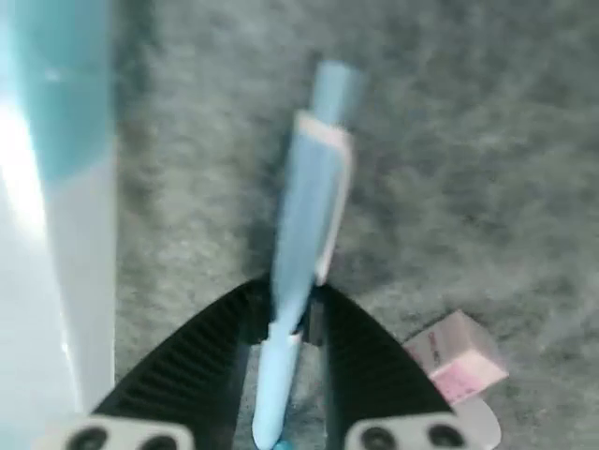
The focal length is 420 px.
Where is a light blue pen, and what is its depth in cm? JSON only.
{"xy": [309, 187], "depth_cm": 10.0}
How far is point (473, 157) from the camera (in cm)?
9.6
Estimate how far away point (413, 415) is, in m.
0.079
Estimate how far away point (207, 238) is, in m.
0.112
